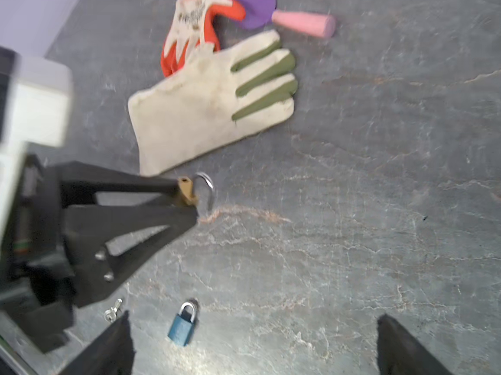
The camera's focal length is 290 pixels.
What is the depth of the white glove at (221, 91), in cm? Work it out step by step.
Actual size ≈ 25.7 cm
Edges: (133, 128), (294, 61)
Size in pixels = sqrt((294 - 133)^2 + (128 - 61)^2) = 174 px
Distance from the camera = focal length * actual size / size in pixels = 290 * 25.7 / 174 = 42.8 cm
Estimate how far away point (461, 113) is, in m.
0.329
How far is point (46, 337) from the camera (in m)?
0.156
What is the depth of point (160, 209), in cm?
19.0
